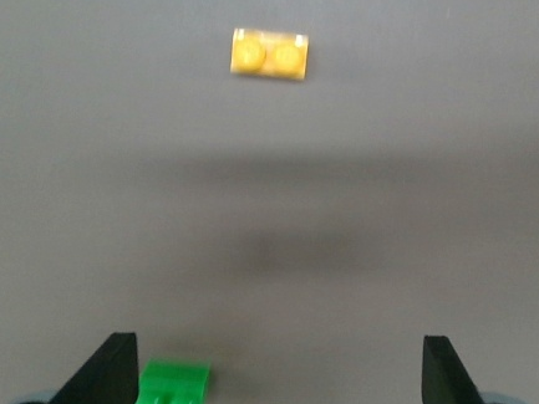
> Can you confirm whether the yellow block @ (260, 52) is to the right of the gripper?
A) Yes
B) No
B
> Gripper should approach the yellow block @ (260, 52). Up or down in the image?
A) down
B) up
B
